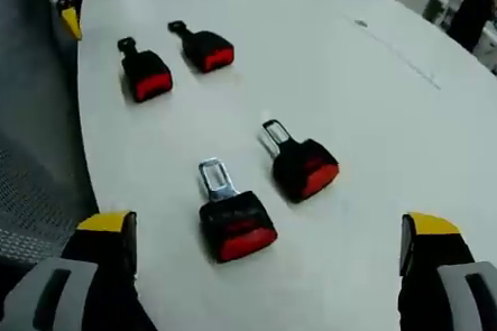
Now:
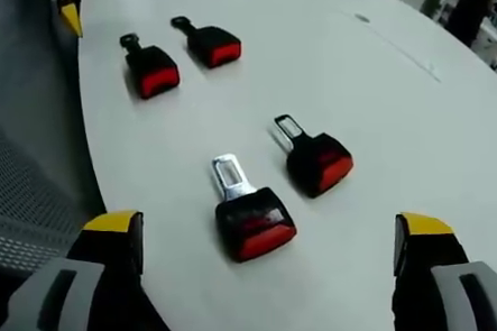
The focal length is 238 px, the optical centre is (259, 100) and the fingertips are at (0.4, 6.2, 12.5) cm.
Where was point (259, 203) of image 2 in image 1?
[242, 206]
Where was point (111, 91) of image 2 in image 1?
[107, 94]
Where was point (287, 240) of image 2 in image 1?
[269, 243]
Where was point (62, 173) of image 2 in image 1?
[61, 171]
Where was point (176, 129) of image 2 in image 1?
[167, 133]
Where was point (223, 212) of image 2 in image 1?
[207, 214]
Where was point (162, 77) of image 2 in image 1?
[155, 82]
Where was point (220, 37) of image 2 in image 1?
[213, 42]
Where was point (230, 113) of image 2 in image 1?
[220, 118]
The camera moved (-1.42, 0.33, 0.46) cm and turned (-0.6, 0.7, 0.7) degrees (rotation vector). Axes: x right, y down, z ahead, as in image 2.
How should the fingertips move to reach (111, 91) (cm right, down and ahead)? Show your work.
Same point in image 1: (107, 94)
Lens distortion: too large to triangulate
Estimated depth ≈ 24.6 cm
Right of the camera ≈ -17.8 cm
Down from the camera ≈ -1.0 cm
Offset = (right, down, depth) - fingertips = (-17.8, -1.0, 24.6) - (0.4, 6.2, 12.5) = (-18.2, -7.2, 12.1) cm
Between the fingers? no
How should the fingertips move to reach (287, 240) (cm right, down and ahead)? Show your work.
Same point in image 1: (269, 243)
Lens distortion: too large to triangulate
Estimated depth ≈ 15.5 cm
Right of the camera ≈ 2.1 cm
Down from the camera ≈ 10.5 cm
Offset = (right, down, depth) - fingertips = (2.1, 10.5, 15.5) - (0.4, 6.2, 12.5) = (1.7, 4.3, 3.0) cm
Between the fingers? no
